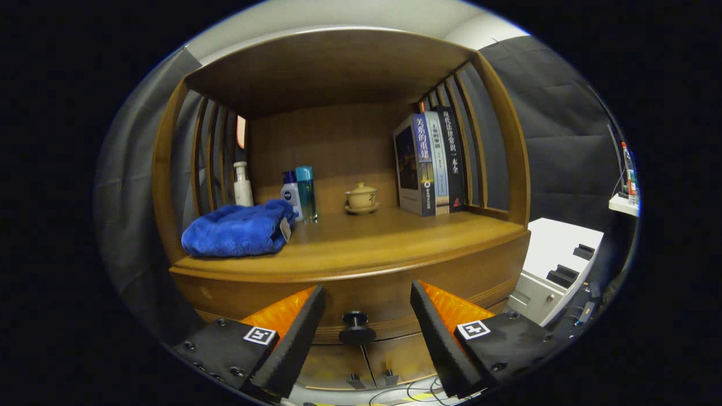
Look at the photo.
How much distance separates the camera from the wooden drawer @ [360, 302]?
18 centimeters or so.
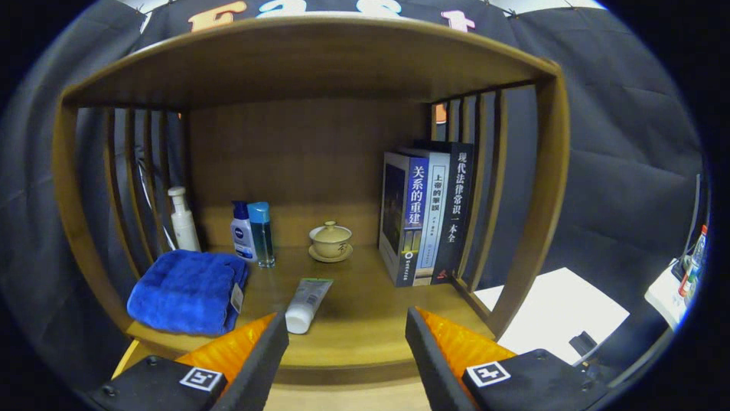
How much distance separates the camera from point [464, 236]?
38 centimeters or so.
